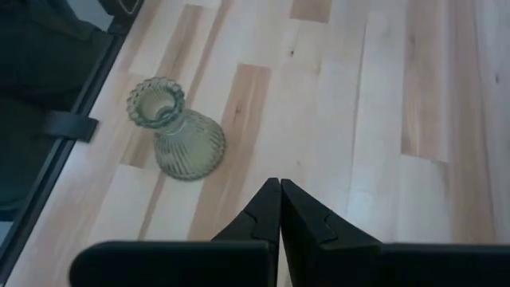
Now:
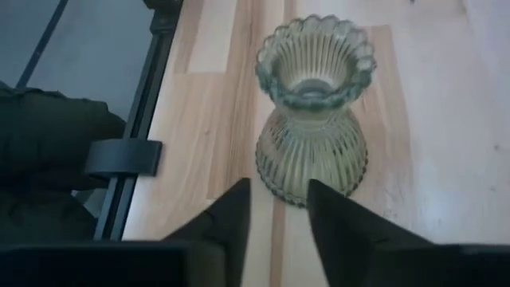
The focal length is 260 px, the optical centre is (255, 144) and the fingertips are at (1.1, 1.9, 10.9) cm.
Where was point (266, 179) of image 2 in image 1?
[156, 158]
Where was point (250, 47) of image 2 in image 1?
[175, 62]
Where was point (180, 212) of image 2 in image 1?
[100, 168]
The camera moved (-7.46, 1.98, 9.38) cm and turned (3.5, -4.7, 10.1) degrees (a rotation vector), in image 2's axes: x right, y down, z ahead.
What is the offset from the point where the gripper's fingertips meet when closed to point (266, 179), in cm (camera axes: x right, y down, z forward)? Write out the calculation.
Match in image 1: (156, 158)
Lens distortion: small
Corrected for the turn = (156, 158) rotated by (-3.5, 4.7, -10.1) degrees = (184, 188)
Disparity in x = 184 - 266 = -82 px
Pixels from centre = 184 - 255 = -71 px
Depth = (focal length * move right - pixels from centre * move ahead) / disparity = (260 * (-7.46) - (-71) * 9.38) / (-82) = (-1939.6 - (-665.98)) / (-82) = -1273.62 / (-82) = 15.5 cm
Right of the camera = (x - centre x) * depth / focal length = (266 - 255) * 15.5 / 260 = 0.7 cm
Down from the camera = (y - centre y) * depth / focal length = (179 - 144) * 15.5 / 260 = 2.1 cm
Offset = (right, down, depth) - fingertips = (0.7, 2.1, 15.5) - (1.1, 1.9, 10.9) = (-0.4, 0.2, 4.6) cm
Between the fingers? no
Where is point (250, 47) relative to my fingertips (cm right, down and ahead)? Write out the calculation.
Match in image 1: (175, 62)
Lens distortion: small
Corrected for the turn = (175, 62) rotated by (-3.5, 4.7, -10.1) degrees = (188, 94)
Disparity in x = 188 - 250 = -62 px
Pixels from centre = 188 - 255 = -67 px
Depth = (focal length * move right - pixels from centre * move ahead) / disparity = (260 * (-7.46) - (-67) * 9.38) / (-62) = (-1939.6 - (-628.46)) / (-62) = -1311.14 / (-62) = 21.1 cm
Right of the camera = (x - centre x) * depth / focal length = (250 - 255) * 21.1 / 260 = -0.4 cm
Down from the camera = (y - centre y) * depth / focal length = (47 - 144) * 21.1 / 260 = -7.9 cm
Offset = (right, down, depth) - fingertips = (-0.4, -7.9, 21.1) - (1.1, 1.9, 10.9) = (-1.5, -9.8, 10.2) cm
Between the fingers? no
